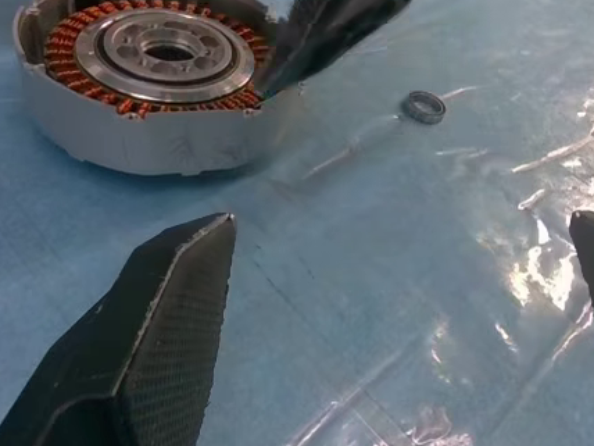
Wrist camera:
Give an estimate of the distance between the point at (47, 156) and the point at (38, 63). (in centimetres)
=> Around 3.1 centimetres
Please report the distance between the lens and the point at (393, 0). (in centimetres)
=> Around 13.0 centimetres
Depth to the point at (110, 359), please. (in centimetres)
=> Around 6.7 centimetres
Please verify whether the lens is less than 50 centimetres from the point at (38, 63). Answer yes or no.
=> Yes
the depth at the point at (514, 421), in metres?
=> Around 0.156 metres
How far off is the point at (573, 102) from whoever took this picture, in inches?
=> Around 11.7 inches
